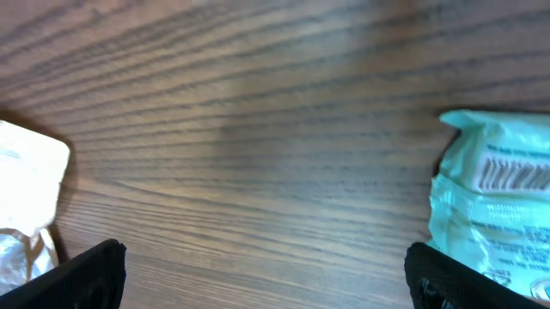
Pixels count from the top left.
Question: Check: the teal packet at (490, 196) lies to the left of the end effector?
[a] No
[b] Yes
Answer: a

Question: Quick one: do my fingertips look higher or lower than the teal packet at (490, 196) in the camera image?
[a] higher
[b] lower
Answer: b

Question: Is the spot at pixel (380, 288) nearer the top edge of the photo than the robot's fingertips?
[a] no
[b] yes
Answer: a

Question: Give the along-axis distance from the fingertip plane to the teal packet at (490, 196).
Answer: 0.6 inches

